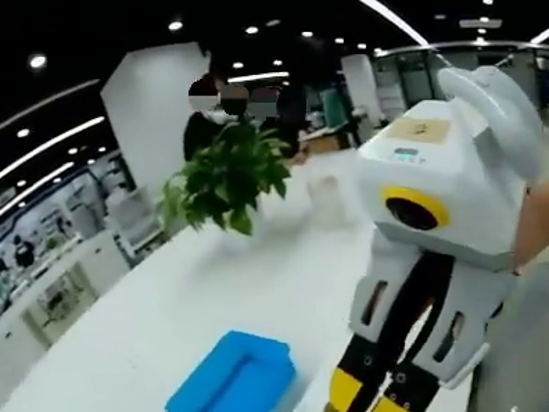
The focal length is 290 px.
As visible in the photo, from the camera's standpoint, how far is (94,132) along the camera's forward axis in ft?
13.87

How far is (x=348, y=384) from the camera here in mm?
130

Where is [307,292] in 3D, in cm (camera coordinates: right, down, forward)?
(6.0, 16.1, 52.8)

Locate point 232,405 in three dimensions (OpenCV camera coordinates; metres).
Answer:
(-0.068, 0.267, 0.332)

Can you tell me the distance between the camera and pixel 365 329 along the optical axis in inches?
5.47

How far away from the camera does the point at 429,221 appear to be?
97 millimetres

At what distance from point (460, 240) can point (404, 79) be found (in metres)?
5.59

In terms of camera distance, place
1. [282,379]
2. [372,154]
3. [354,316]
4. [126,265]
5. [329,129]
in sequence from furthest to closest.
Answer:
[126,265], [329,129], [282,379], [354,316], [372,154]

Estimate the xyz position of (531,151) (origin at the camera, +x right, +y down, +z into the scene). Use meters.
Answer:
(0.087, -0.027, 0.073)

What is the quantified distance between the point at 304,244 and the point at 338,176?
1.824ft

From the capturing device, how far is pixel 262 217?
2.827 feet

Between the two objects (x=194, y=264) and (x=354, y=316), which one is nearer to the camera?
(x=354, y=316)

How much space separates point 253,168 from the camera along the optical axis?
2.277 feet

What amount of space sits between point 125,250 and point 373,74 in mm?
4795

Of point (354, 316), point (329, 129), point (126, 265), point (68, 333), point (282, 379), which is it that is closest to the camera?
point (354, 316)

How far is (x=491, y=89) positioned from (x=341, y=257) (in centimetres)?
54.4

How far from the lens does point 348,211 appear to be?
81.9cm

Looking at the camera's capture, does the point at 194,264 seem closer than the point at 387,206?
No

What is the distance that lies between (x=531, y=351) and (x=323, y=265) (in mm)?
440

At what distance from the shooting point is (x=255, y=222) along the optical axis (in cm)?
83.0

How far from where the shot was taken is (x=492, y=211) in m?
0.08

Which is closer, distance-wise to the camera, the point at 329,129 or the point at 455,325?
the point at 455,325

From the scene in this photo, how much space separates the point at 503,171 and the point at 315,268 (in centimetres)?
53.8
